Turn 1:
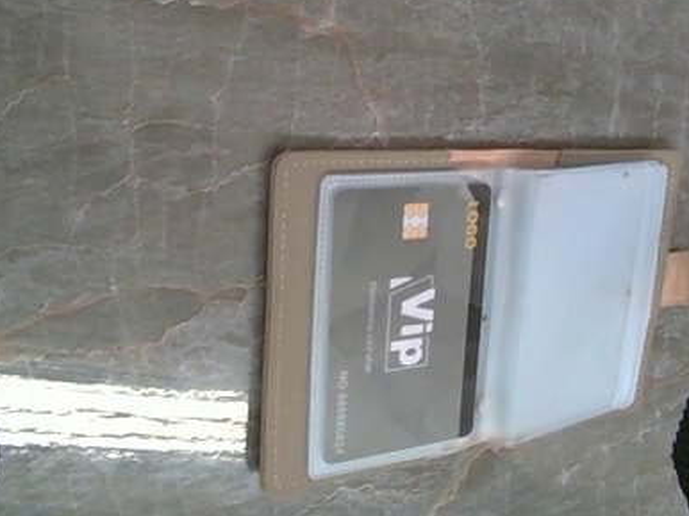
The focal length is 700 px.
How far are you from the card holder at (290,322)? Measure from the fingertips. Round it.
11 cm
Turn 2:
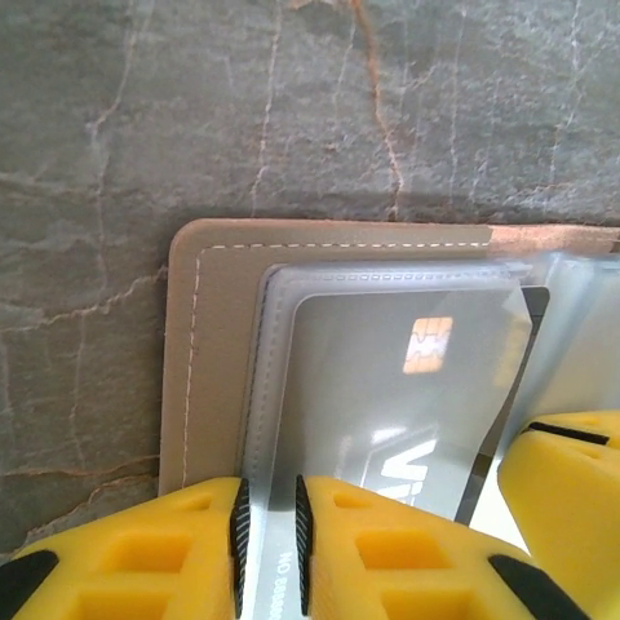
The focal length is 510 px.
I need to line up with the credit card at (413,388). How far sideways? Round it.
right: 3 cm
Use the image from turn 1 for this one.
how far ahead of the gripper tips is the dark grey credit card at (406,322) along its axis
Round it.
10 cm
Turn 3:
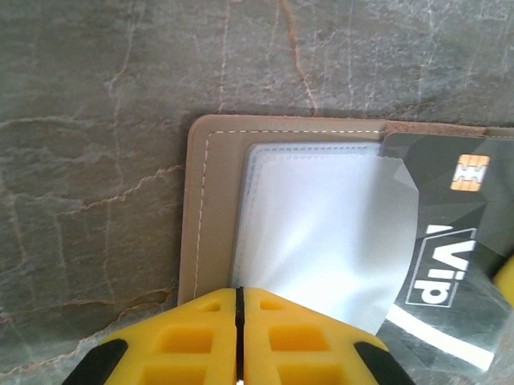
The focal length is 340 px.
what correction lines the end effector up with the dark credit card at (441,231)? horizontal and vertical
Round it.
right: 6 cm, then up: 1 cm
